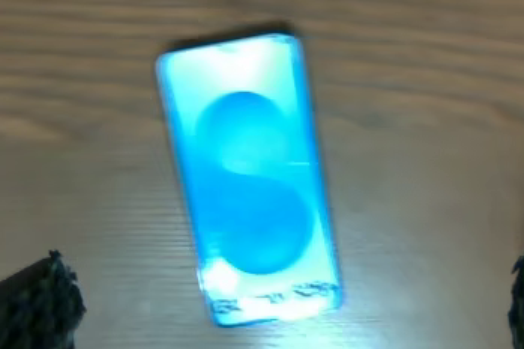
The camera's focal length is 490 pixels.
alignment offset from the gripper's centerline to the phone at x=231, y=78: Left by 3.5 cm, down by 2.3 cm
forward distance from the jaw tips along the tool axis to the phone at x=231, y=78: 17.0 cm
